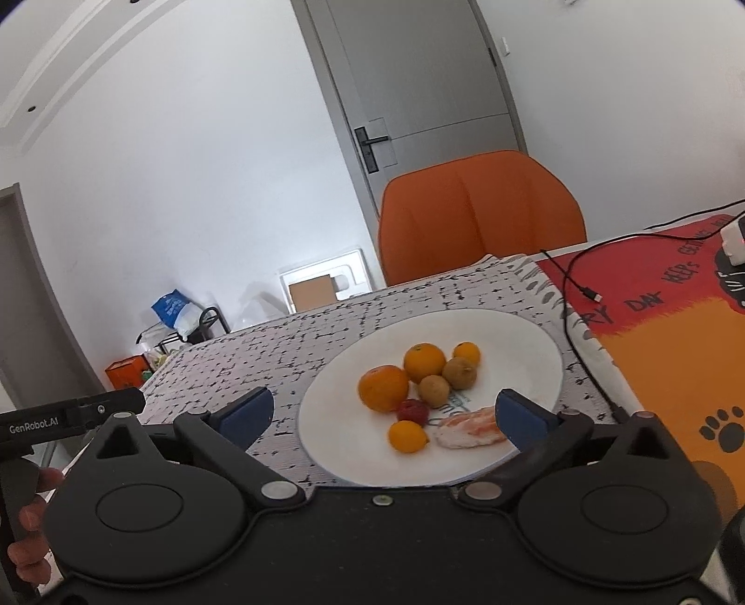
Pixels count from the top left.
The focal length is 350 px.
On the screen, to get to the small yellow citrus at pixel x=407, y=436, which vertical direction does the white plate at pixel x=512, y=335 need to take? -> down
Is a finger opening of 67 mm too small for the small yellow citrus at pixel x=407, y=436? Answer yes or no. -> No.
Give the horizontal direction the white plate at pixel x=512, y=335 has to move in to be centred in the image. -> left
